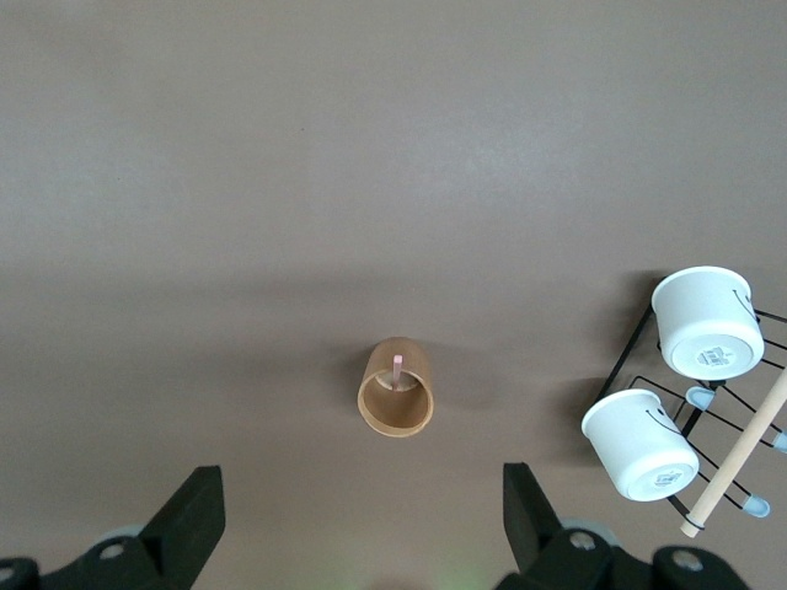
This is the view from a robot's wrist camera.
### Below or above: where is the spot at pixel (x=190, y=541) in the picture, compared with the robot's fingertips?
Below.

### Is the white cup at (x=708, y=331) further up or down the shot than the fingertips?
Up.

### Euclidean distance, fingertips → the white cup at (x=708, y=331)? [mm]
428 mm.

